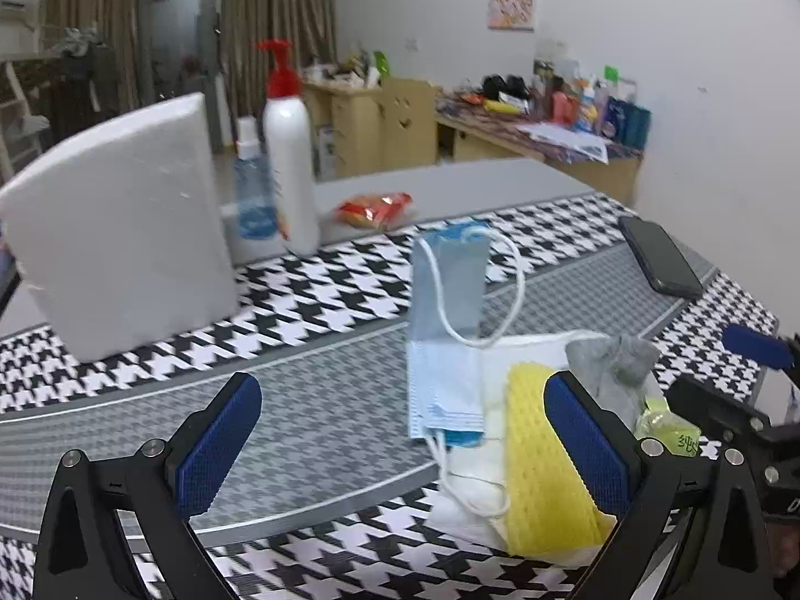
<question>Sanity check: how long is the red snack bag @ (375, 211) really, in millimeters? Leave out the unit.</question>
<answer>73</answer>
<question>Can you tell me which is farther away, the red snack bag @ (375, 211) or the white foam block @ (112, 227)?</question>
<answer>red snack bag</answer>
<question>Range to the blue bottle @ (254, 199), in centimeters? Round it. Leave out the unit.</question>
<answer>32</answer>
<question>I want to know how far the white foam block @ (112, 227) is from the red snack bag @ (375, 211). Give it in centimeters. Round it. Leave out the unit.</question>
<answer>25</answer>
